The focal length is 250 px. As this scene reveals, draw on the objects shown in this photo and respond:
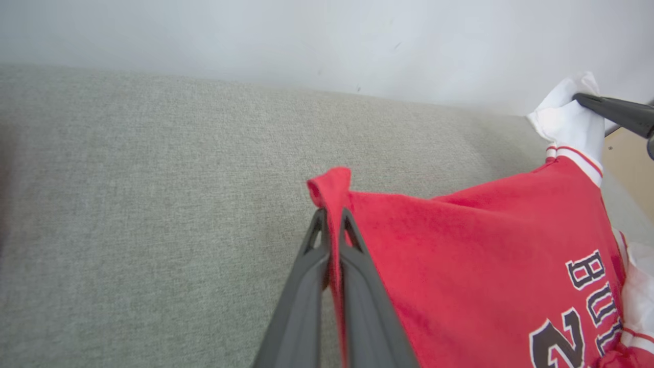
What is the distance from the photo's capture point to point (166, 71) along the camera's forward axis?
37.0 cm

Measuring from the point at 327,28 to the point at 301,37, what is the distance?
0.136 feet

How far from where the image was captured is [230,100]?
0.233 metres

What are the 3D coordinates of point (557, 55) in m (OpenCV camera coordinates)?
(0.509, -0.262, 0.521)

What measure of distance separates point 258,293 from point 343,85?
40.7cm

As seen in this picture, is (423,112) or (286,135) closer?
(286,135)

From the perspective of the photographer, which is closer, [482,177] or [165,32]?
[482,177]

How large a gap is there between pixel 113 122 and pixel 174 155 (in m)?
0.055

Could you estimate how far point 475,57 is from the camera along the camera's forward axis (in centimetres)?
47.8

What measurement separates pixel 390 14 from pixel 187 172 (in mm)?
369

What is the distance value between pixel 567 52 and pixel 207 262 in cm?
77.4

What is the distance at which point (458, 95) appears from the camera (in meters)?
0.562

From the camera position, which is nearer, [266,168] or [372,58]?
[266,168]

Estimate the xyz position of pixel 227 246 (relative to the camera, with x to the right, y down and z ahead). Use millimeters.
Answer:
(-57, 41, 148)

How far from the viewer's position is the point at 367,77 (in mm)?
465

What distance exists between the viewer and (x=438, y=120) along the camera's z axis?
1.076ft

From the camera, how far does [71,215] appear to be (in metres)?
0.134

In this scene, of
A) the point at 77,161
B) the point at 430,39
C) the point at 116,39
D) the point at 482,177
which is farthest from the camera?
the point at 430,39

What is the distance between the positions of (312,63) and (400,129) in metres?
0.215

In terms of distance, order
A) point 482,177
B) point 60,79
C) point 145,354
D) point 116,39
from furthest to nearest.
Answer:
1. point 116,39
2. point 482,177
3. point 60,79
4. point 145,354

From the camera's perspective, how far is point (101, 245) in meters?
0.130

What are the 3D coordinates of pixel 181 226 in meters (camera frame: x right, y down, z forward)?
(-0.084, 0.029, 0.148)

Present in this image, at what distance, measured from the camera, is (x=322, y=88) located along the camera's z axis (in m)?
0.460
